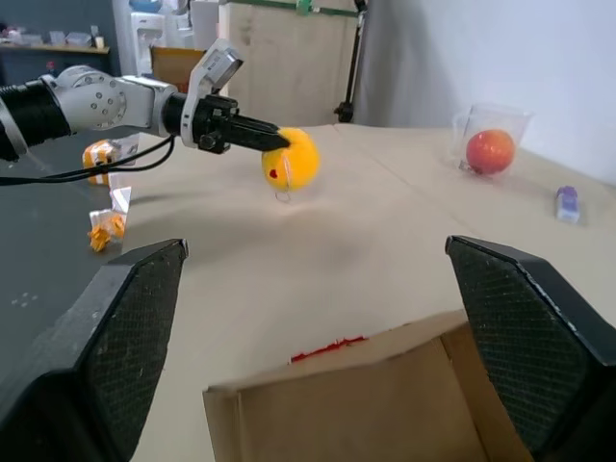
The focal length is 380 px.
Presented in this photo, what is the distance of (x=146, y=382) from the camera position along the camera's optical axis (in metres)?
0.076

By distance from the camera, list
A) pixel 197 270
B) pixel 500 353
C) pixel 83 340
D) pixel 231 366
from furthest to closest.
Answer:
pixel 197 270, pixel 231 366, pixel 500 353, pixel 83 340

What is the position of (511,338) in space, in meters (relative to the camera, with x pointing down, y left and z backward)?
(0.022, -0.041, -0.074)

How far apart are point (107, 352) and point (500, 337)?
0.247ft

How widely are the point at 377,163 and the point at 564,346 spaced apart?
61.8 centimetres

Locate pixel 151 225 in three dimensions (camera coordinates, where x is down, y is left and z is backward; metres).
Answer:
(-0.002, 0.162, -0.406)

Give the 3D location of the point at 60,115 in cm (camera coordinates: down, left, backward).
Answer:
(-11.0, 23.8, -36.8)

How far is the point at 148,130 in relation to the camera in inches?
17.13

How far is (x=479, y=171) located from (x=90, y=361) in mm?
681

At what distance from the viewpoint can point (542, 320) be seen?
6.6 cm

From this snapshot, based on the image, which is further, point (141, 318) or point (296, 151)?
point (296, 151)

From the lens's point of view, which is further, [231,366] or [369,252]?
[369,252]

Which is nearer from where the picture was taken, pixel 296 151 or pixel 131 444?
pixel 131 444

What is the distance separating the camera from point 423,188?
1.891ft

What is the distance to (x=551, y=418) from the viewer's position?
0.064 m

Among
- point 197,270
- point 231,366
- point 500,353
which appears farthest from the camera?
point 197,270

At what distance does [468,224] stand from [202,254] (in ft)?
1.081

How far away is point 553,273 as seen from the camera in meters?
0.071

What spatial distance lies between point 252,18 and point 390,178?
88.3 centimetres

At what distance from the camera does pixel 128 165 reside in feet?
1.742

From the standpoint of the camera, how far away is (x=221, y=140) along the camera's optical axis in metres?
0.418

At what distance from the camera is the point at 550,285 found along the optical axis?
68mm

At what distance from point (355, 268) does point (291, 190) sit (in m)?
0.127
